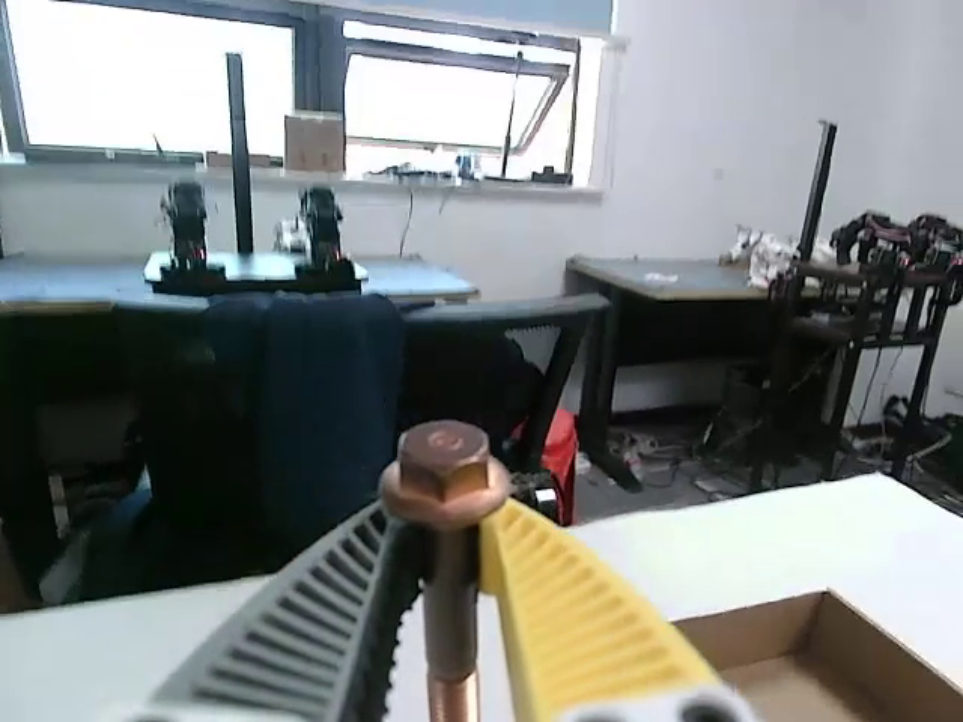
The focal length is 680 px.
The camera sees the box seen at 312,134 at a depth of 7 feet.
